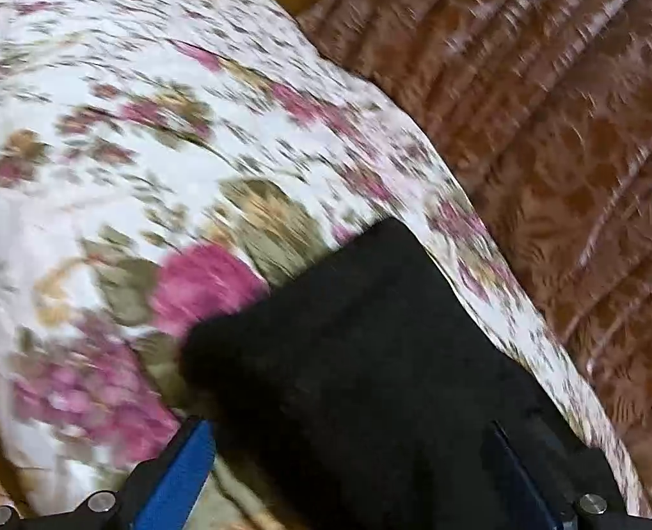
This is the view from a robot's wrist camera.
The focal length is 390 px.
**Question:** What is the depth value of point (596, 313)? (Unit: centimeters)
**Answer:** about 54.2 cm

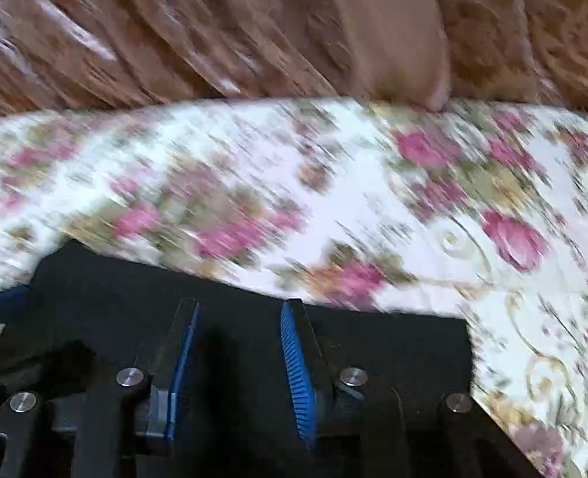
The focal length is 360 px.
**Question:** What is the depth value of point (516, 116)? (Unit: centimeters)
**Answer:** about 38.4 cm

